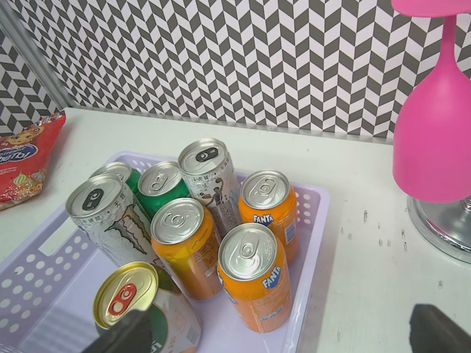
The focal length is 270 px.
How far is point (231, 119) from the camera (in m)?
0.597
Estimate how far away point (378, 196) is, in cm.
41.7
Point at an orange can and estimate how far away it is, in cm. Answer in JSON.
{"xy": [252, 269], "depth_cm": 23.3}
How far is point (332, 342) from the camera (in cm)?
28.9
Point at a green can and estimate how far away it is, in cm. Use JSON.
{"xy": [161, 185], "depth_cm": 31.2}
